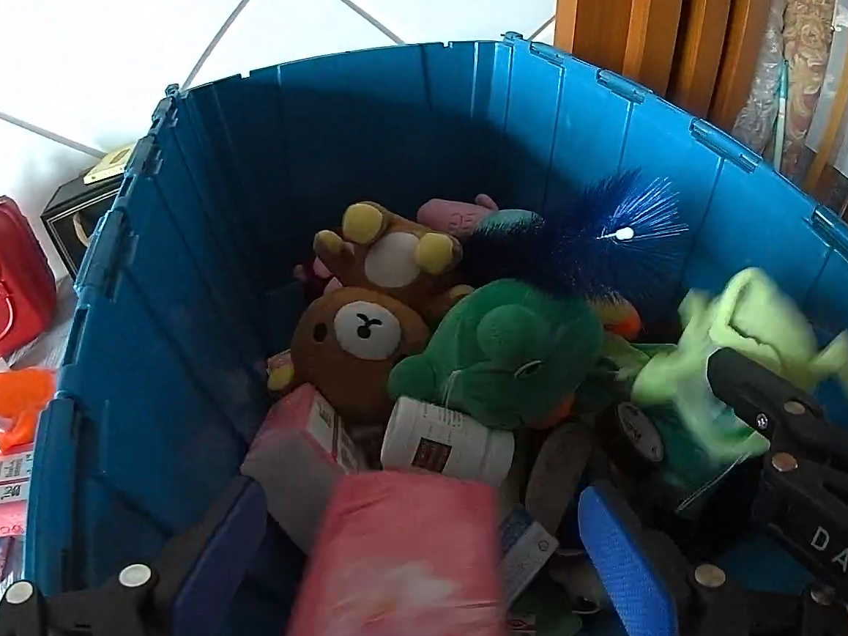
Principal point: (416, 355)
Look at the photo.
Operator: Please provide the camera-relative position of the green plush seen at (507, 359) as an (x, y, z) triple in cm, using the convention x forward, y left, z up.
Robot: (23.4, -4.7, 0.1)
